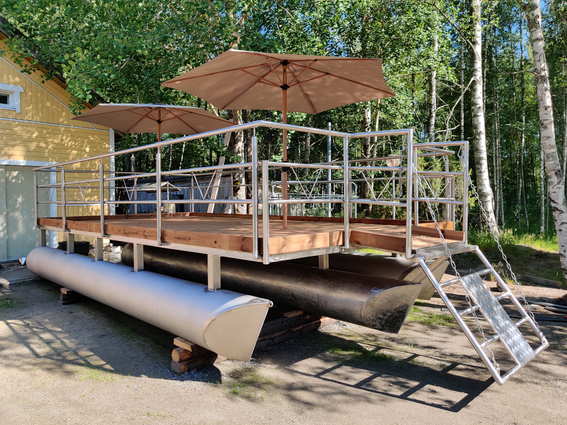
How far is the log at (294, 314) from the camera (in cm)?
508.0
